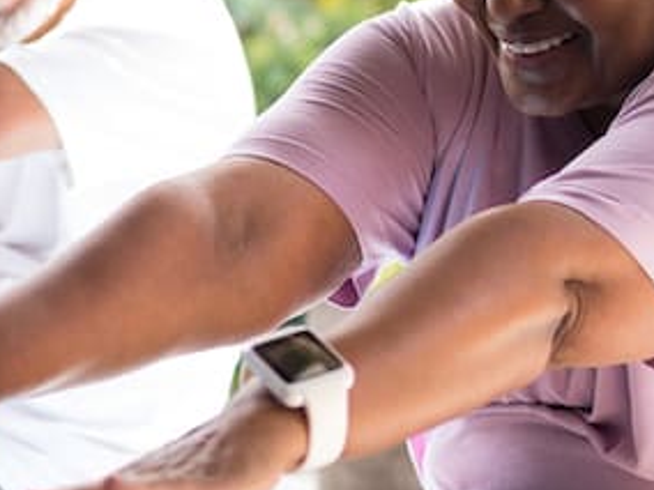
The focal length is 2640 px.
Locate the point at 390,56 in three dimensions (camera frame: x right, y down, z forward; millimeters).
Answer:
(45, -136, 1905)

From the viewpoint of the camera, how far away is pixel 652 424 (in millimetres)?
1736

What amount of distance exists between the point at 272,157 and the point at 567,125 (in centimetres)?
21

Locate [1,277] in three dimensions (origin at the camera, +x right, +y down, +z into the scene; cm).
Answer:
(-34, 3, 275)

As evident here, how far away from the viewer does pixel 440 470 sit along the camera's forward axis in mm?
1920

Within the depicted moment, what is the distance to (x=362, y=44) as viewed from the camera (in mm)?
1919

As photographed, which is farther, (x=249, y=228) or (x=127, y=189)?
(x=127, y=189)

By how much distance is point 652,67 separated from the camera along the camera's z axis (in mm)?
1789

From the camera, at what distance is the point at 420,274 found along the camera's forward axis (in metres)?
1.53

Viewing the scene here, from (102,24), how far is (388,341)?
49.7 inches

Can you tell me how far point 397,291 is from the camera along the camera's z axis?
1.52 meters

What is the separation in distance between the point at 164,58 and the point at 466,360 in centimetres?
126

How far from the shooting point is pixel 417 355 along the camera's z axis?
148 centimetres

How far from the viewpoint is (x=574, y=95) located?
1.80 m

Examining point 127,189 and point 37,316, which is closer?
point 37,316

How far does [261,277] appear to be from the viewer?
1768 mm

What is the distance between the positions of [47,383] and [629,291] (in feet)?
1.16

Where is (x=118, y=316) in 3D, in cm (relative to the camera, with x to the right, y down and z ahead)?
(-13, 5, 166)

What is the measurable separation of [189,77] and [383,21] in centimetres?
81

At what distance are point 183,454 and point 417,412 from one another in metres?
0.16
